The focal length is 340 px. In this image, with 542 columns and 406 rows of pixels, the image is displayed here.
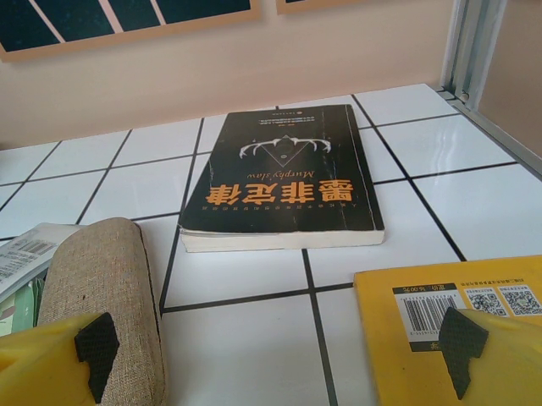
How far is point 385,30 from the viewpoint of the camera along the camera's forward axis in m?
0.42

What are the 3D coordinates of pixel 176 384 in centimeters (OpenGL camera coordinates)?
(-5.1, -9.6, -18.0)

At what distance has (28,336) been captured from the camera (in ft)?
0.25

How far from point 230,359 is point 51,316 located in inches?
4.10

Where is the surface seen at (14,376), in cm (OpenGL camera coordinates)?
(-4.7, -3.1, -6.0)

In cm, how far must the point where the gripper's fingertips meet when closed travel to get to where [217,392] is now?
10.7

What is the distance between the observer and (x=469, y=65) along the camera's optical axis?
16.99 inches

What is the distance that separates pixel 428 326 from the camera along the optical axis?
0.555 feet

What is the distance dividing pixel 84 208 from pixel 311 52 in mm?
328

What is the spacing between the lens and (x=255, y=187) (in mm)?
281

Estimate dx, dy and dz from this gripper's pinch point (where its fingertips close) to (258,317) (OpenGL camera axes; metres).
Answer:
(-0.009, -0.034, -0.112)

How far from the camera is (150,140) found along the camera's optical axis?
0.42 meters

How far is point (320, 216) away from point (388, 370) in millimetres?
115

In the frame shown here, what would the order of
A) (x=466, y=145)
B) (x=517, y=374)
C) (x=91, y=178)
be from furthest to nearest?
(x=91, y=178), (x=466, y=145), (x=517, y=374)

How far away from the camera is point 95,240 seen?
23.0 cm

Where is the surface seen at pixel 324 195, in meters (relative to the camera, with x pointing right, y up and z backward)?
(0.042, 0.008, -0.263)

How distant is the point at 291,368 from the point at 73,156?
0.38m

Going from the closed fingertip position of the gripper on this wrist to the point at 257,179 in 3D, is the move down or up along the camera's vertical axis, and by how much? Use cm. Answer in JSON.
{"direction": "up", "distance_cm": 5.8}

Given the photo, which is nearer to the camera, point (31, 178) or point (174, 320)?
point (174, 320)

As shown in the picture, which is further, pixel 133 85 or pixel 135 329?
pixel 133 85

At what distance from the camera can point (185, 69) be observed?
433 mm

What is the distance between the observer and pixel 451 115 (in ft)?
1.19

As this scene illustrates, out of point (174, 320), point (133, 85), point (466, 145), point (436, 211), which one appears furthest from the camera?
point (133, 85)

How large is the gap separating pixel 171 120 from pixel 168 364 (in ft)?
1.17

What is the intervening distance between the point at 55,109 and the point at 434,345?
1.682 feet

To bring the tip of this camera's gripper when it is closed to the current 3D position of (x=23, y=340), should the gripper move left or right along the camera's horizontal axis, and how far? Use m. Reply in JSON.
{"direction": "left", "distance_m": 0.057}

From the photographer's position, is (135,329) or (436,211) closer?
(135,329)
